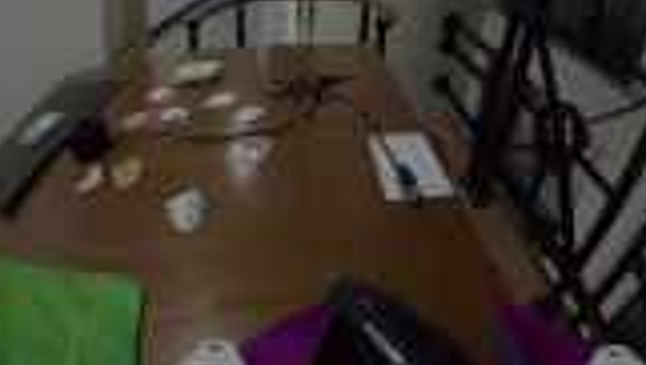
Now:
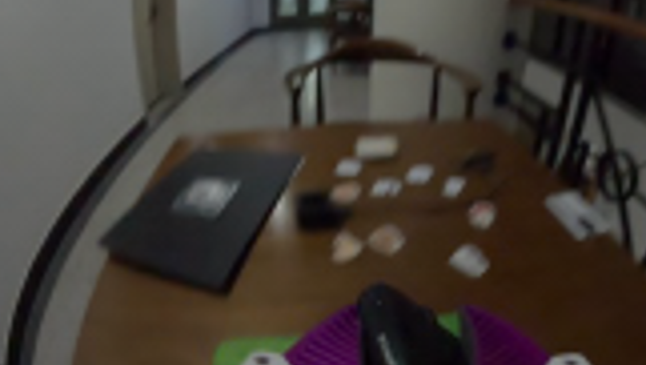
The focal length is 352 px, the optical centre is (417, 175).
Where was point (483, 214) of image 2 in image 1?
[258, 147]
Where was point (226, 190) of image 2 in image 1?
[55, 118]
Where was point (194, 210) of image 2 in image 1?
[28, 138]
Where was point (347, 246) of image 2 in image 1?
[96, 175]
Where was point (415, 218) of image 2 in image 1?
[171, 148]
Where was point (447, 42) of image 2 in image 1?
out of view
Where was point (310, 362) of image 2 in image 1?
on the gripper
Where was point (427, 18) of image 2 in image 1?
out of view
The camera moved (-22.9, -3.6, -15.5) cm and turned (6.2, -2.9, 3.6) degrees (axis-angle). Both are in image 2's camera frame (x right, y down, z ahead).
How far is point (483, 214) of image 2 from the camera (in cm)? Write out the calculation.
In image 1: (258, 147)
Lens distortion: too large to triangulate
Depth by eye ≈ 47.6 cm
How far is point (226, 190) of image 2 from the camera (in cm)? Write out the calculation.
In image 1: (55, 118)
Lens distortion: too large to triangulate
Depth by eye ≈ 45.2 cm
